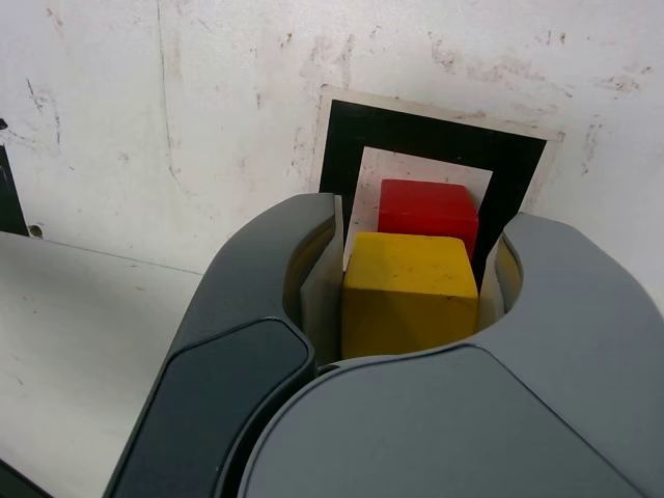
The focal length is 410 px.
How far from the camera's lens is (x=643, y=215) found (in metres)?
0.188

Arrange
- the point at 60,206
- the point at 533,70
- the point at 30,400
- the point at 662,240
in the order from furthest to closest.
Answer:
the point at 30,400 > the point at 60,206 > the point at 662,240 > the point at 533,70

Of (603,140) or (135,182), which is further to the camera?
(135,182)

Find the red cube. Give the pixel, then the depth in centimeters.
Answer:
[426,212], 16.5 centimeters

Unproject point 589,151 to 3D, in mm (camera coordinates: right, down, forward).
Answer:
(116, -43, 178)

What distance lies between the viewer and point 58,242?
0.797ft

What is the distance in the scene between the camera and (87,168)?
0.710 ft

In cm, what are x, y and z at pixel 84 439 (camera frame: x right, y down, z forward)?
(-20.8, 16.2, 34.2)

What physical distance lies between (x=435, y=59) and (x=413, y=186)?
54 mm

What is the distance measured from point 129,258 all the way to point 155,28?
129mm

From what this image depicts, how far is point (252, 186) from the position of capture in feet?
0.684

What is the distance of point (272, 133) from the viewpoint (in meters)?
0.194

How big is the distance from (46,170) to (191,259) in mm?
91

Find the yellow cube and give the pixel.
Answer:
(408, 296)

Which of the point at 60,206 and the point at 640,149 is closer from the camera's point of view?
the point at 640,149

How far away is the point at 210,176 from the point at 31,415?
0.936 ft

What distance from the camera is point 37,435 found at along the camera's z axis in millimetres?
348

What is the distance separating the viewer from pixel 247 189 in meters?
0.210

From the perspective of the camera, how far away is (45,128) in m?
0.208
